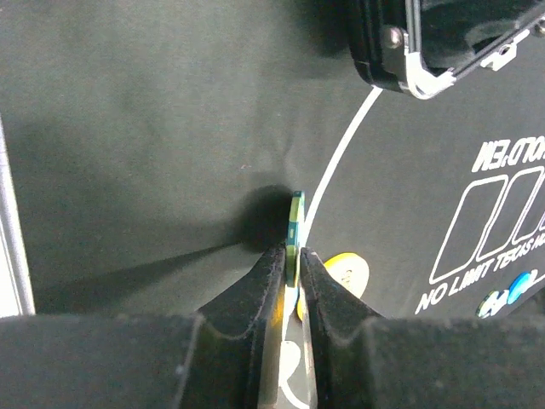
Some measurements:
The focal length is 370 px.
What's the distance to the spot at pixel (536, 127) from the camera position (centimetres)? Digits only. -> 28.0
Quick sanity check: the spot at pixel (73, 289) more than 19cm out from the camera? -> No
depth from camera for the spot at pixel (48, 223)
Use centimetres. Digits only. -> 11.0
Quick one: the spot at pixel (275, 88) or the spot at pixel (166, 373), which is farther out from the camera? -> spot at pixel (275, 88)
nearer the camera? the spot at pixel (48, 342) or the spot at pixel (522, 273) -> spot at pixel (48, 342)
Quick check: how far is the spot at pixel (275, 88) from the spot at pixel (48, 342) (centimetres)? Digits only. -> 11.4
